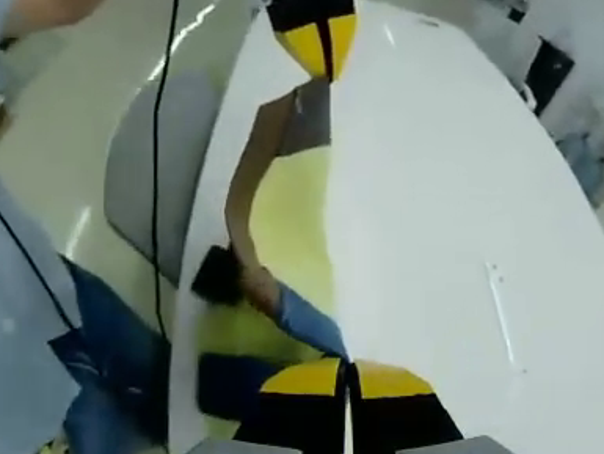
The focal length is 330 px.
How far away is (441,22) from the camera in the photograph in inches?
63.62

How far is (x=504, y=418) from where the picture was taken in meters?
0.422

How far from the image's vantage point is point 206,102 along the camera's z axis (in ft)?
2.477

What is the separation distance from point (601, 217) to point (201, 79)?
2.581 m

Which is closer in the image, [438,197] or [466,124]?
[438,197]

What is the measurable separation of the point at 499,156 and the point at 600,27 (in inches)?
94.70

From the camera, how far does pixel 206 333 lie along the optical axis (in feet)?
1.505

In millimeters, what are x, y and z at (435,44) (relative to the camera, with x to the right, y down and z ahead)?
(607, -866, 1311)

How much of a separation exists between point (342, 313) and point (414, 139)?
0.523 m

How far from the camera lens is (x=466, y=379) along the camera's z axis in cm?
46.4

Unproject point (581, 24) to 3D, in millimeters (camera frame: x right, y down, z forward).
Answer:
(2307, -1742, 1665)

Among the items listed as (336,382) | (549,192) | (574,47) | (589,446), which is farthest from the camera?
(574,47)

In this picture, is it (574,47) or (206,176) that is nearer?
(206,176)

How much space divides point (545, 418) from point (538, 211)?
1.841 ft

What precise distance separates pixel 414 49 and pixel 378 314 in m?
1.180

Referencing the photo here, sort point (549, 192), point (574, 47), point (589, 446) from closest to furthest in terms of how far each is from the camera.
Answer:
point (589, 446) → point (549, 192) → point (574, 47)

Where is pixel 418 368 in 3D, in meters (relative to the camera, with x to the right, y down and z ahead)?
(0.177, 0.226, 0.470)

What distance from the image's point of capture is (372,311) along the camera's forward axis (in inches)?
20.42

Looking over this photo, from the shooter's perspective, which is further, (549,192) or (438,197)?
(549,192)

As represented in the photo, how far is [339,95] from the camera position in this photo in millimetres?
861

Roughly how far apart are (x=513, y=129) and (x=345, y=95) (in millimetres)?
644

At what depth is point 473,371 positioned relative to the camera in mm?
473

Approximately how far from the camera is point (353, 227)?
2.006 feet
